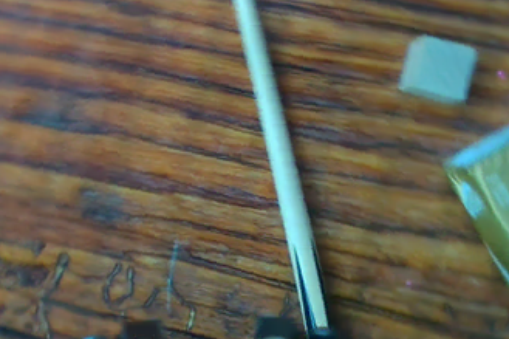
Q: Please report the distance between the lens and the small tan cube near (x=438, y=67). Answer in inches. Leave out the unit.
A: 15.5
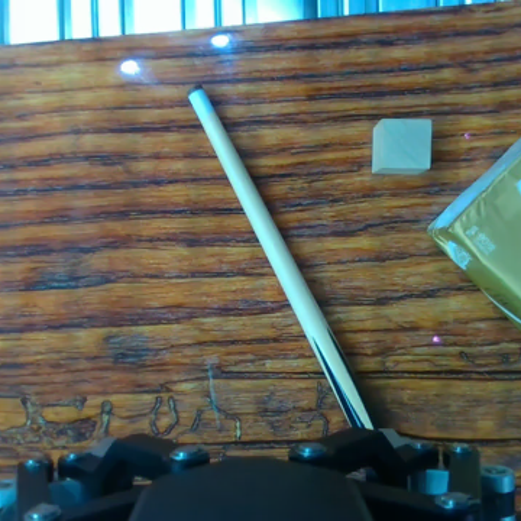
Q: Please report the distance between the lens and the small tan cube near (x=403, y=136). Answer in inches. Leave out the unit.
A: 15.5
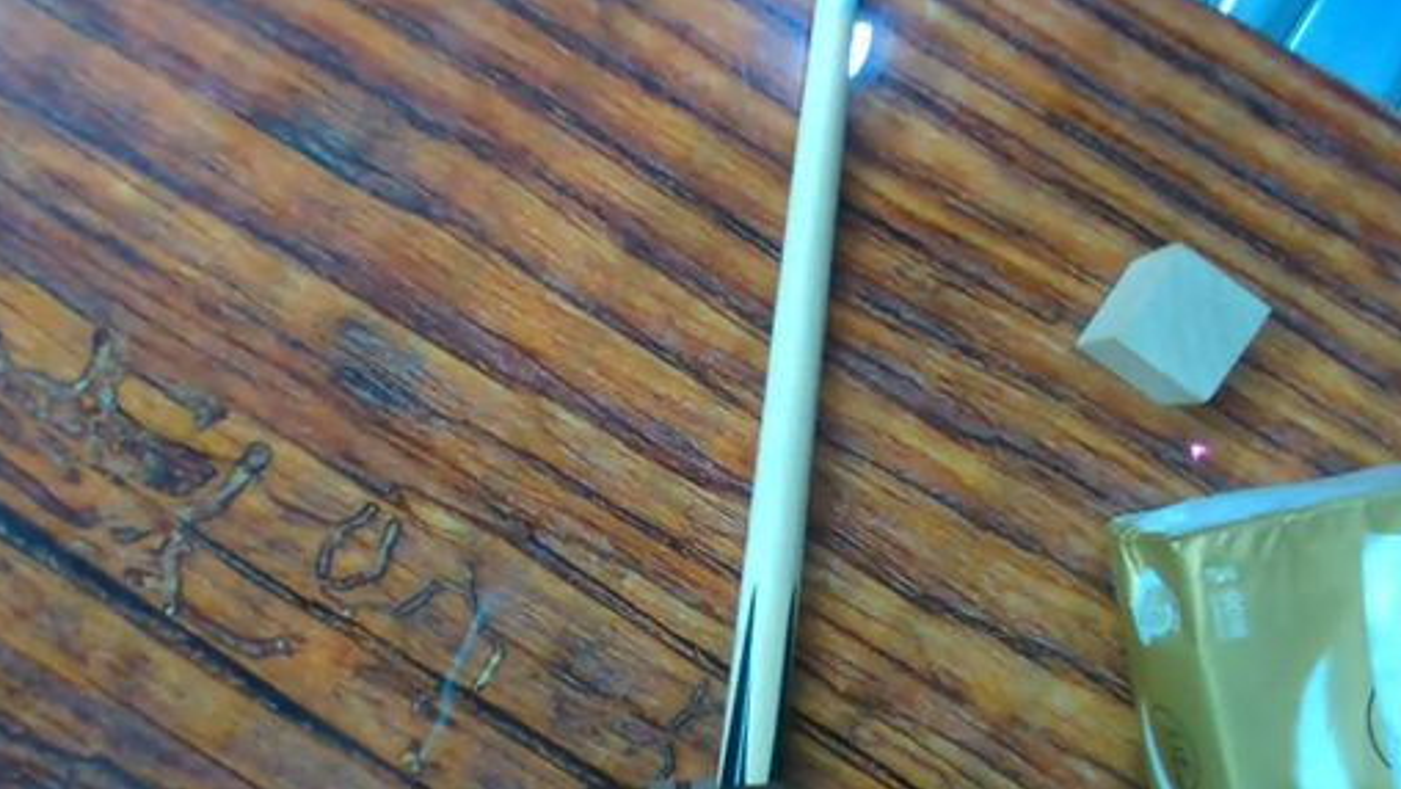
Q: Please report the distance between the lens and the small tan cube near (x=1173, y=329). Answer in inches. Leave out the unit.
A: 12.7
